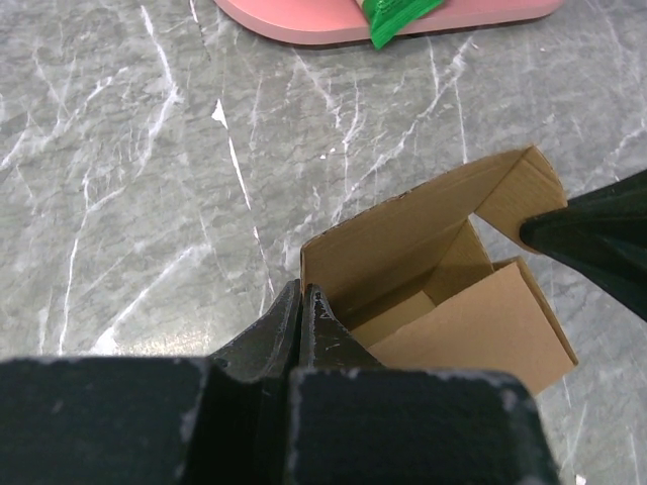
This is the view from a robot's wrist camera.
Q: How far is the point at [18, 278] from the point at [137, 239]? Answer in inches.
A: Roughly 3.0in.
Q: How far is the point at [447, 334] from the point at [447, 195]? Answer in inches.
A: Roughly 2.6in.
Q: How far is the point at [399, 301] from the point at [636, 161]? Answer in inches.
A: Roughly 11.5in.
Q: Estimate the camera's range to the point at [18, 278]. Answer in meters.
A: About 0.258m from the camera.
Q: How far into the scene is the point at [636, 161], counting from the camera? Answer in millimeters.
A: Approximately 379mm.
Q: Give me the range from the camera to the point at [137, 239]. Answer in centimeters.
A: It's roughly 27.9cm from the lens.
